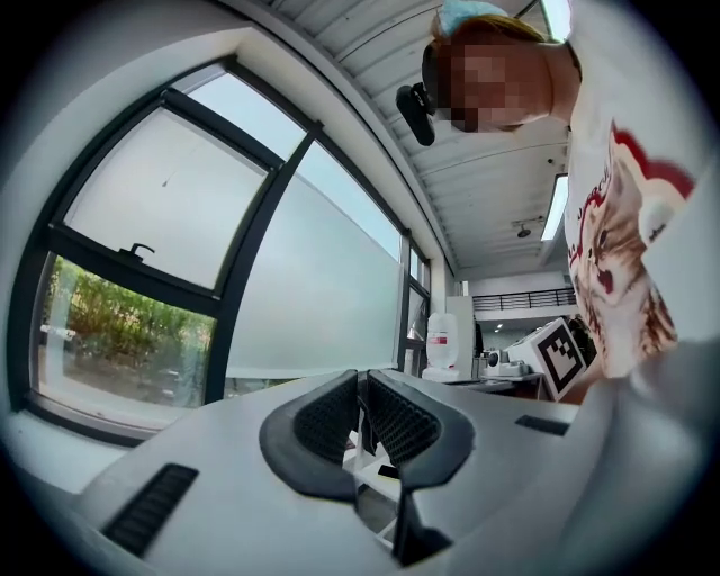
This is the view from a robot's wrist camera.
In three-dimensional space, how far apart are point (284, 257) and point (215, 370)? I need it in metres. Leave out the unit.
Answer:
0.65
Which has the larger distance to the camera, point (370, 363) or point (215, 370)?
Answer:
point (370, 363)
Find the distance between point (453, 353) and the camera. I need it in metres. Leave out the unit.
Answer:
1.23
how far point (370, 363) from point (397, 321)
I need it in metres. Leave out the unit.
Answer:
0.64
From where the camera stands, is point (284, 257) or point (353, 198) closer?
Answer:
point (284, 257)
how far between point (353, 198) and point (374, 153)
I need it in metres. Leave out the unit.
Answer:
0.47
